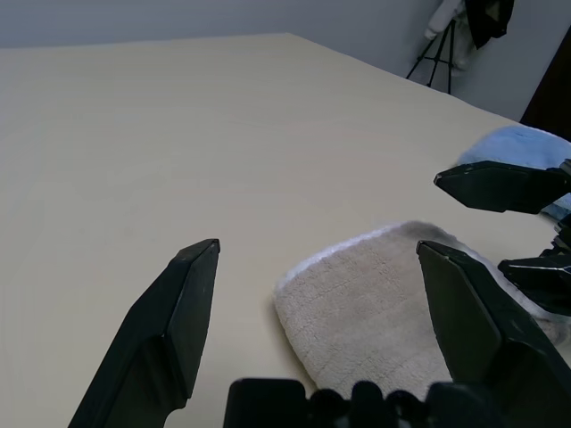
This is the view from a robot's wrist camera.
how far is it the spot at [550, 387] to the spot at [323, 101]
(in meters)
approximately 0.627 m
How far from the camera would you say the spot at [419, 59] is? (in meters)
approximately 2.230 m
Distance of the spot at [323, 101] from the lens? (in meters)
approximately 0.641 m
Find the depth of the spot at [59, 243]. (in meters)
approximately 0.309 m
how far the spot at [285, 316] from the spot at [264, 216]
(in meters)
approximately 0.140 m
